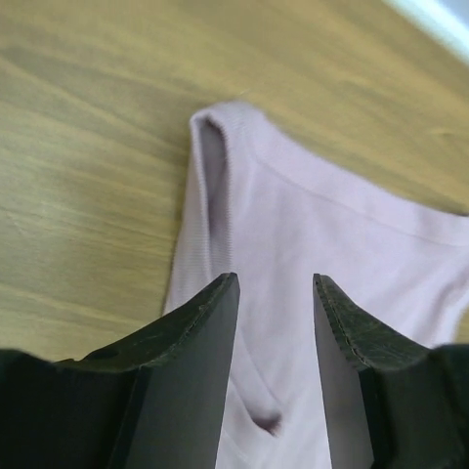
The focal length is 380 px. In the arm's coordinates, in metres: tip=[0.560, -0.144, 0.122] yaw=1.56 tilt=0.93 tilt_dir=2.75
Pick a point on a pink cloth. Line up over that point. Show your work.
Pink cloth: at (275, 215)
Going straight down, the gripper lands at: (211, 260)
Offset right in the image ≈ 0.043 m
Offset up in the image ≈ 0.027 m
Image right, in the arm's axes = (cos(yaw), sin(yaw)) = (cos(1.56), sin(1.56)) = (0.011, 1.000)
Image up, in the arm's axes = (-sin(yaw), cos(yaw)) = (-1.000, 0.011)
Move = offset right × image right + offset up × image up = 0.043 × (0.011, 1.000) + 0.027 × (-1.000, 0.011) = (-0.027, 0.043) m
New position = tip + move = (0.560, -0.144) + (-0.027, 0.043) = (0.533, -0.101) m
Distance to move = √((-0.027)² + 0.043²) = 0.051 m
Lined up before moving (within 0.02 m)? 0.051 ≥ 0.02, so no
